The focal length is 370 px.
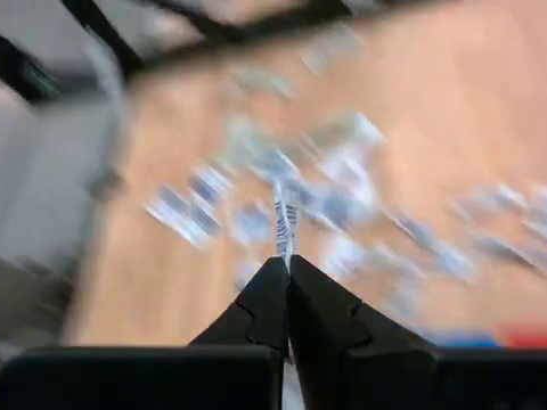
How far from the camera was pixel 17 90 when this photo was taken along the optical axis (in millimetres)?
703

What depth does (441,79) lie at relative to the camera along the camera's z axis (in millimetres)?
484

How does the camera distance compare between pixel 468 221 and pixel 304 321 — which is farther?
pixel 468 221

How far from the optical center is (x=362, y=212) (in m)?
0.428

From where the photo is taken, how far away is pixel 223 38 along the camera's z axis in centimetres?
63.2

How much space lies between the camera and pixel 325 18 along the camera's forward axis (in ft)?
1.953

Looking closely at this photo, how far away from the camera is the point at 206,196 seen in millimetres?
505

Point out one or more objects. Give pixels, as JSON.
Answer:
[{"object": "thin white packet", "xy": [282, 229]}]

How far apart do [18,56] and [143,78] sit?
24.7cm

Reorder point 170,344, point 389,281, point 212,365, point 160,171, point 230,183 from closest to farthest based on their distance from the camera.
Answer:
1. point 212,365
2. point 389,281
3. point 170,344
4. point 230,183
5. point 160,171

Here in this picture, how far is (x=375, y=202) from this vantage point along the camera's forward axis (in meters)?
0.429

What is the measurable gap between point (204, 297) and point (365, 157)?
258mm

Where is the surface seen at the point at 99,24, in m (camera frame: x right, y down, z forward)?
(-0.285, -0.296, 0.582)

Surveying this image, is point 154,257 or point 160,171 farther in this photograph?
point 160,171

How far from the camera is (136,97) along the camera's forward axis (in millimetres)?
662

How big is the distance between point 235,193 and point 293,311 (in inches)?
16.16

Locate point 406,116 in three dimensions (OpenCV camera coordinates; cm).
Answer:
(16.4, -11.0, 47.2)

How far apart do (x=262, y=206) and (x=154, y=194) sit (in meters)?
0.175
